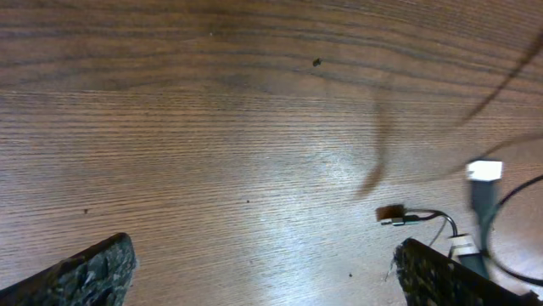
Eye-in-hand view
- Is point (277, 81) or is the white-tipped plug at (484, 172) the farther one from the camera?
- The white-tipped plug at (484, 172)
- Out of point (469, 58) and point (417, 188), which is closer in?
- Point (469, 58)
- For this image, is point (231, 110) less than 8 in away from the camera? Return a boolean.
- True
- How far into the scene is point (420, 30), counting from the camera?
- 6.5 in
